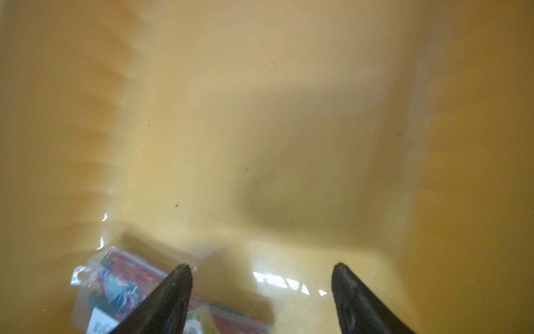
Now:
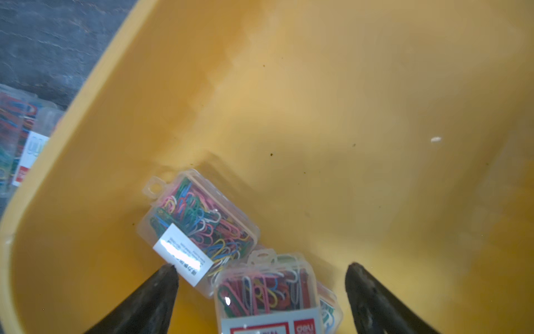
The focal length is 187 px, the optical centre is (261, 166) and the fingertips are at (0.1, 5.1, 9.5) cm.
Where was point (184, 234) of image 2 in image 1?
[106, 314]
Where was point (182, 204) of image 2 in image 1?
[105, 284]
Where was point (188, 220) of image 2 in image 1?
[112, 298]
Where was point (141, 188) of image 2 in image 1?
[69, 281]
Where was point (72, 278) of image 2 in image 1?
out of view
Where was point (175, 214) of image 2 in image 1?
[102, 296]
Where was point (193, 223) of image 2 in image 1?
[117, 300]
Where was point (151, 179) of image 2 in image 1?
[75, 268]
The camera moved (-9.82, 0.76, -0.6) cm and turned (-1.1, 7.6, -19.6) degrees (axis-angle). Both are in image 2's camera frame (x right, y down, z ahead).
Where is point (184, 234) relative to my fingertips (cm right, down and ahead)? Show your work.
In image 1: (106, 314)
Lens distortion: small
Without the rotation = (106, 314) rotated by (1.1, -7.6, 19.6) degrees = (13, 257)
Shift in x = 13 - 184 = -171 px
Pixels from centre = 13 - 261 = -248 px
Depth = (focal length × move right - pixels from centre × move ahead) / shift = (187 × (-9.82) - (-248) × (-0.6)) / (-171) = (-1836.34 - 148.8) / (-171) = -1985.14 / (-171) = 11.6 cm
Right of the camera ≈ -4.8 cm
Down from the camera ≈ 3.9 cm
From the fingertips = (right, down, depth) - fingertips = (-4.8, 3.9, 11.6) - (0.1, 5.1, 9.5) = (-4.9, -1.2, 2.1) cm
Between the fingers? no
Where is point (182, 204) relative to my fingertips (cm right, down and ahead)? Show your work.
In image 1: (105, 284)
Lens distortion: small
Without the rotation = (105, 284) rotated by (1.1, -7.6, 19.6) degrees = (23, 225)
Shift in x = 23 - 182 = -159 px
Pixels from centre = 23 - 261 = -238 px
Depth = (focal length × move right - pixels from centre × move ahead) / shift = (187 × (-9.82) - (-238) × (-0.6)) / (-159) = (-1836.34 - 142.8) / (-159) = -1979.14 / (-159) = 12.4 cm
Right of the camera = (x - centre x) × depth / focal length = (182 - 261) × 12.4 / 187 = -5.2 cm
Down from the camera = (y - centre y) × depth / focal length = (204 - 166) × 12.4 / 187 = 2.5 cm
From the fingertips = (right, down, depth) - fingertips = (-5.2, 2.5, 12.4) - (0.1, 5.1, 9.5) = (-5.3, -2.6, 2.9) cm
Between the fingers? no
